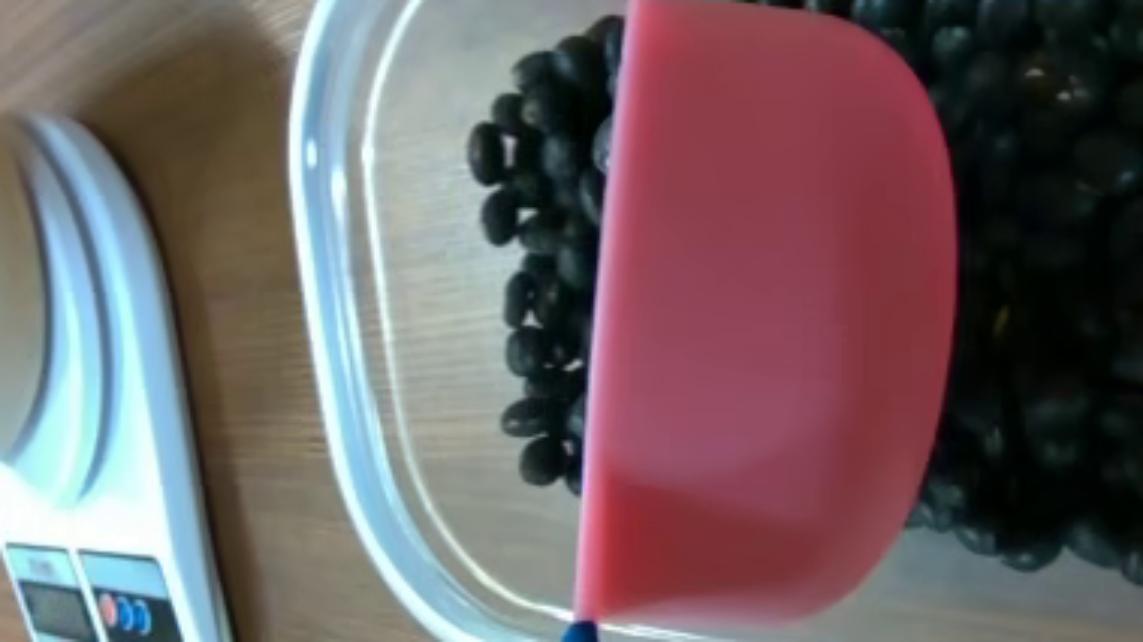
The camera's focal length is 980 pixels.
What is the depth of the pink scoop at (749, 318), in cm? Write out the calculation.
Real size ≈ 3.4 cm
Edges: (599, 303), (947, 338)
Apparent size = sqrt((947 - 599)^2 + (338 - 303)^2) = 350 px
Distance from the camera = focal length * real size / apparent size = 980 * 3.4 / 350 = 9.5 cm
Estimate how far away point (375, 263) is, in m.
0.16
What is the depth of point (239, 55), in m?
0.29
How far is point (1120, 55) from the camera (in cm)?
11.4
